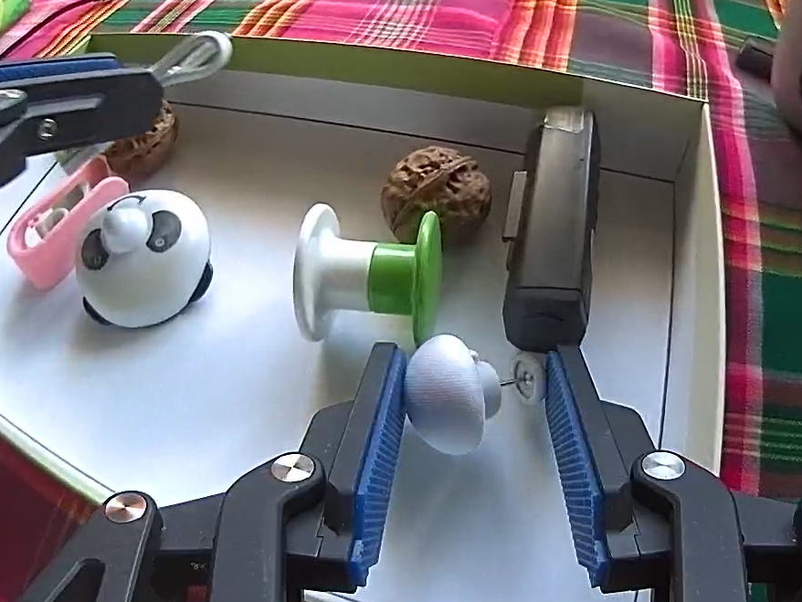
Input: Relative to the panda toy, is the camera's pointing error a rightward one?
Output: yes
Input: Where would you grab the black box located at (x=552, y=228), its right or left side, to pull it in toward the middle of the image?
Output: left
Input: To guide a person at the camera from the walnut to the panda toy, do I say go left or right?
Output: left
